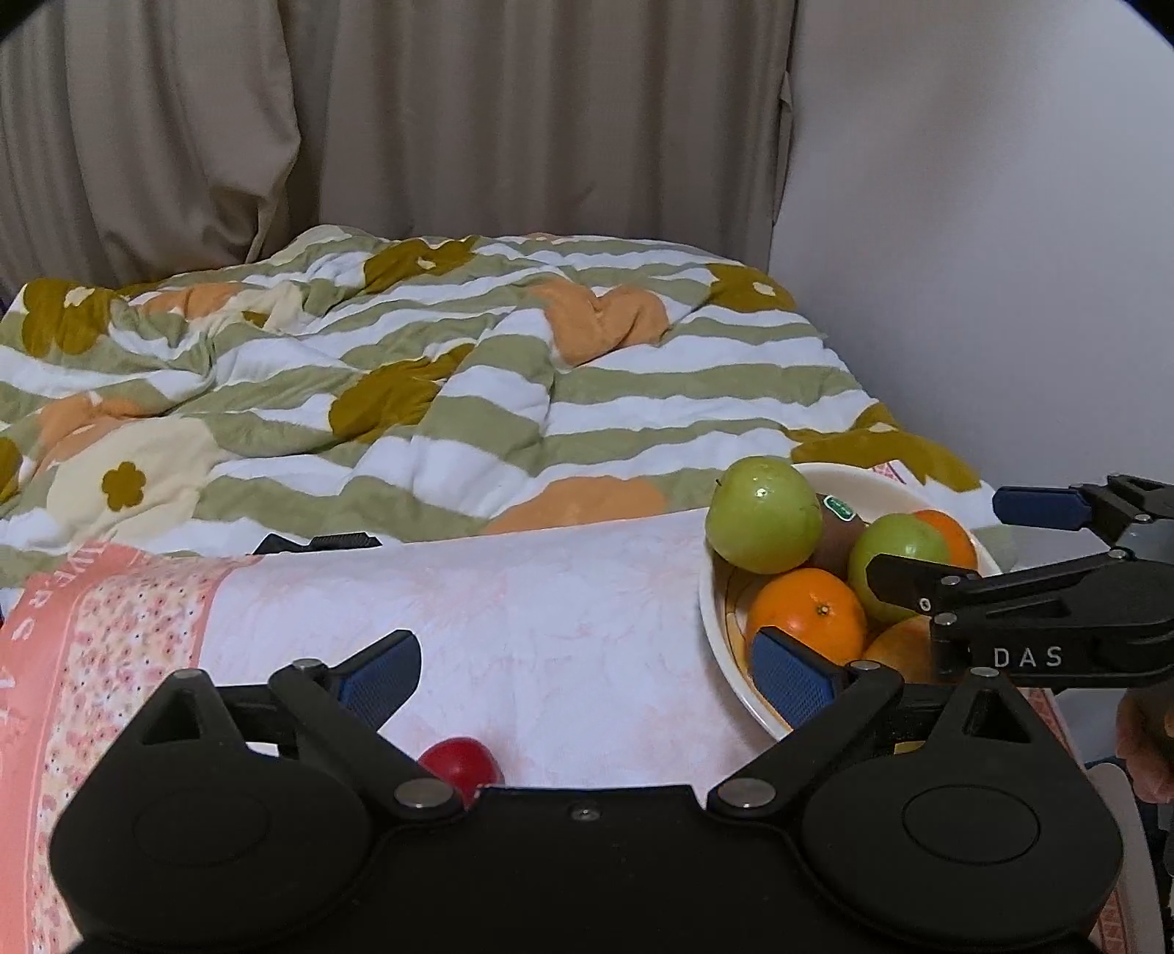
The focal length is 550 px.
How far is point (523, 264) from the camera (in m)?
0.93
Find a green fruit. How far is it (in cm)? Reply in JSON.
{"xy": [764, 521], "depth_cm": 23.0}
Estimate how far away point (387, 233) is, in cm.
114.2
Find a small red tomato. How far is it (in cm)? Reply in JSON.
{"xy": [458, 759], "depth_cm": 19.3}
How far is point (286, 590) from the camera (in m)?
0.26
